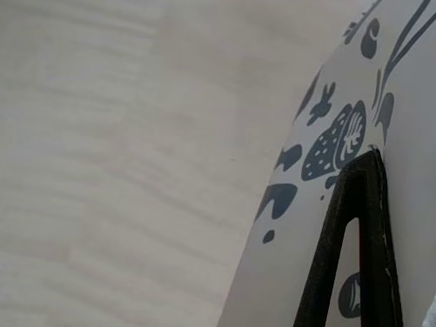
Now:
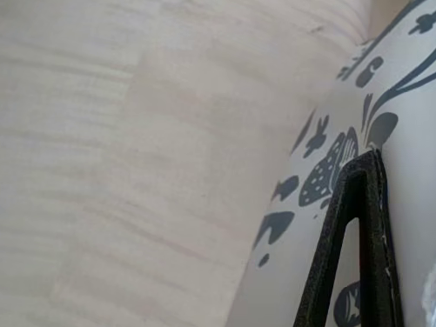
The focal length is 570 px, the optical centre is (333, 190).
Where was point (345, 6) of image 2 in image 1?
out of view
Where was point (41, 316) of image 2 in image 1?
[58, 281]
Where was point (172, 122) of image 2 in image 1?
[198, 81]
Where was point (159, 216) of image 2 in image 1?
[183, 180]
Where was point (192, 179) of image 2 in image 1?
[218, 143]
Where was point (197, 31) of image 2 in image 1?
out of view
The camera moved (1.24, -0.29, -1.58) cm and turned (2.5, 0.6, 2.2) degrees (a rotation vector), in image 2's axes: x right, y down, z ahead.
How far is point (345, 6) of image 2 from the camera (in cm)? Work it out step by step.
In image 1: out of view, so can't triangulate
Estimated depth ≈ 36.6 cm
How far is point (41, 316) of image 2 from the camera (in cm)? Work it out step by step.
In image 1: (58, 281)
Lens distortion: small
Without the rotation = (58, 281) rotated by (-2.5, -0.6, -2.2) degrees = (52, 318)
Parallax in x = 52 - 41 = 11 px
Pixels from centre = 52 - 333 = -281 px
Depth = (focal length · move right - pixels from centre · move ahead) / parallax = (570 · 1.24 - (-281) · (-1.58)) / 11 = (706.8 - 443.98) / 11 = 262.82 / 11 = 23.9 cm
